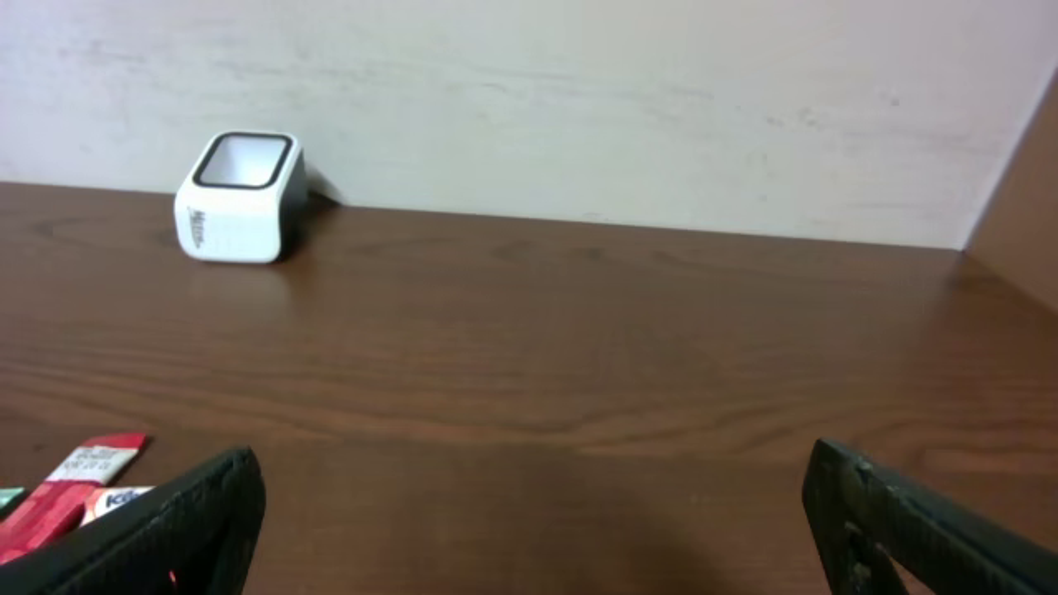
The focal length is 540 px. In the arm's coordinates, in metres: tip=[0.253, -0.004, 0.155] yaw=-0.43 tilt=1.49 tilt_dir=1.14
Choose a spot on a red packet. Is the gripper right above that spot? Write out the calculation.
Red packet: at (45, 518)
Going straight down, the gripper lands: below the picture
Gap right in the picture ~ -0.215 m
Gap up in the picture ~ 0.096 m
Picture right, in the arm's axes = (cos(yaw), sin(yaw)) = (cos(-0.43), sin(-0.43)) = (0.909, -0.417)
Picture up, in the arm's axes = (-sin(yaw), cos(yaw)) = (0.417, 0.909)
Move = gap right * picture right + gap up * picture up = -0.215 * (0.909, -0.417) + 0.096 * (0.417, 0.909) = (-0.155, 0.177) m
New position = tip + move = (0.253, -0.004) + (-0.155, 0.177) = (0.098, 0.173) m
Length of the move = sqrt((-0.155)**2 + 0.177**2) = 0.235 m
Lined up (within 0.02 m)? 0.235 >= 0.02, so no
